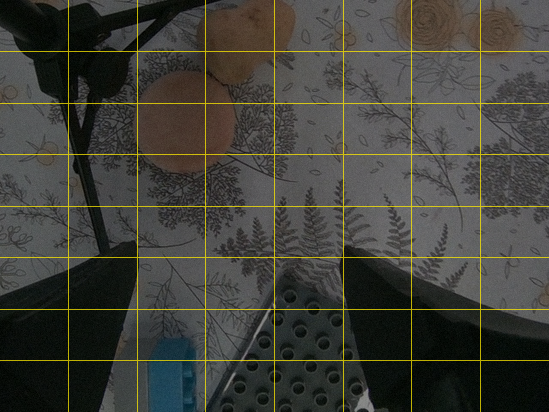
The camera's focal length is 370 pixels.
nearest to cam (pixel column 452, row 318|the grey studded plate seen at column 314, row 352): pixel column 452, row 318
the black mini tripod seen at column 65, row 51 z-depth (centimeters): 15
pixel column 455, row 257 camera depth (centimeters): 24
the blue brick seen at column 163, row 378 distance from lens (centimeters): 20
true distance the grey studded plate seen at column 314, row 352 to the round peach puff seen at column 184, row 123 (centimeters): 16
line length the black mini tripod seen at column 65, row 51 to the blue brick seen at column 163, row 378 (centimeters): 17
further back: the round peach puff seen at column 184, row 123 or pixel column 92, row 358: round peach puff seen at column 184, row 123
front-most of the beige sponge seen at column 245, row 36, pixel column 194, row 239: beige sponge seen at column 245, row 36
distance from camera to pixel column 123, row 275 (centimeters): 13
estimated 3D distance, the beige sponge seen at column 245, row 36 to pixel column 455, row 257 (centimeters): 18
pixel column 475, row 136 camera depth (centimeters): 24
